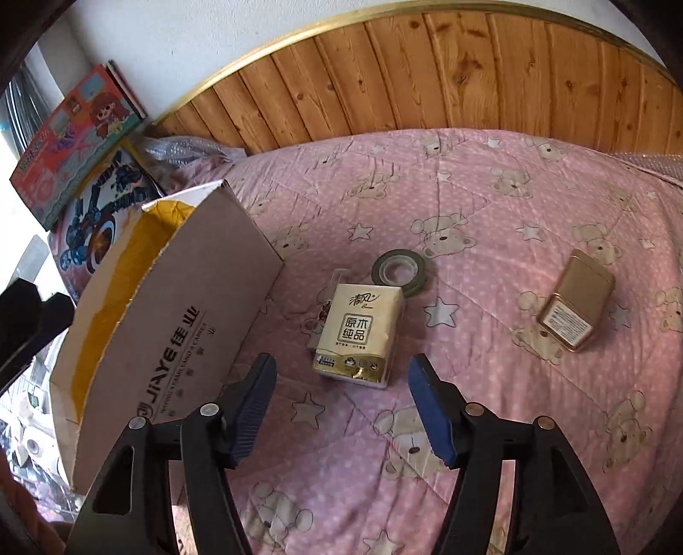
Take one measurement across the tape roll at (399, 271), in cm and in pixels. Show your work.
Physical span ~ 4.9 cm
Edge pixels: (375, 260), (426, 281)
Span in pixels = sqrt((426 - 375)**2 + (281 - 260)**2) = 55 px
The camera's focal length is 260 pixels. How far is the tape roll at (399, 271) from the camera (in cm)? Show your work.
Distance = focal length * physical span / span in pixels = 260 * 4.9 / 55 = 23.2 cm
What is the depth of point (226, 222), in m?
0.204
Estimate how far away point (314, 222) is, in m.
0.312
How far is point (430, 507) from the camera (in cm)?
12.0
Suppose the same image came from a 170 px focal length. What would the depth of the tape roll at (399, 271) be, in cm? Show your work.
Distance = focal length * physical span / span in pixels = 170 * 4.9 / 55 = 15.1 cm
